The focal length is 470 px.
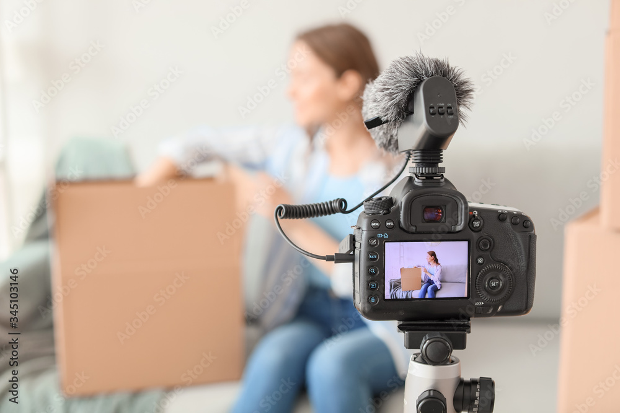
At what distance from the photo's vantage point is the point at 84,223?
43.9 inches

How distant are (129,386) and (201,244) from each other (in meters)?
0.39

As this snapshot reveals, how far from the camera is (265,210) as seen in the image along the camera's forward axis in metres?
1.24

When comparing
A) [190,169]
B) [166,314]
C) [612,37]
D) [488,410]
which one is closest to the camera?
[488,410]

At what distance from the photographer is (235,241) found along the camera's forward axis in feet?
3.84

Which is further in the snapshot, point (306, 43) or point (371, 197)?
point (306, 43)

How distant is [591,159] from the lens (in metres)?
1.22

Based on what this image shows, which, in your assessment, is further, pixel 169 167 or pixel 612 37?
pixel 169 167

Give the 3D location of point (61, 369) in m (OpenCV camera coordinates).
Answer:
(-0.60, 0.40, 1.14)

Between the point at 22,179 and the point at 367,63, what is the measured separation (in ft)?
3.95

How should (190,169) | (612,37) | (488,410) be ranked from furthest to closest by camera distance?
(190,169) > (612,37) > (488,410)

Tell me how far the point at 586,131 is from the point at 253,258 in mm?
1046

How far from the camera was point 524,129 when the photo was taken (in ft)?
4.38

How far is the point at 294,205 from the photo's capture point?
54cm

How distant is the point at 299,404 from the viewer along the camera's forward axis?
1099 millimetres

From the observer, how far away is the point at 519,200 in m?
1.20

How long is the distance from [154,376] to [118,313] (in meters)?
0.18

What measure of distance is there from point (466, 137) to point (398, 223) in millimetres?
940

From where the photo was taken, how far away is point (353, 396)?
994mm

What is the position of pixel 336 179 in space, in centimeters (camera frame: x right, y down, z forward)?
(7, -7, 130)

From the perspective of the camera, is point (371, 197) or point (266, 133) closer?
point (371, 197)

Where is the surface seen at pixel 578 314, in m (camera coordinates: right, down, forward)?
(0.52, 0.21, 0.91)

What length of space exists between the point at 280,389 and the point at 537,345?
629 millimetres
